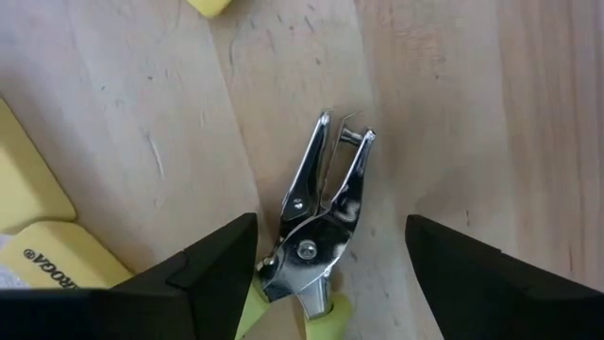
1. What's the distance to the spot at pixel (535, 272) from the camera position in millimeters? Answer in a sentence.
Judging by eye, the spot at pixel (535, 272) is 65mm from the camera.
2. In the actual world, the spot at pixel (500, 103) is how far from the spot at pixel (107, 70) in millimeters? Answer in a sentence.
As the crow flies, the spot at pixel (500, 103) to the spot at pixel (107, 70) is 122mm.
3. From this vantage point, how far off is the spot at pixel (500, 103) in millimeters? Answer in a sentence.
Measured from the camera, the spot at pixel (500, 103) is 96mm away.
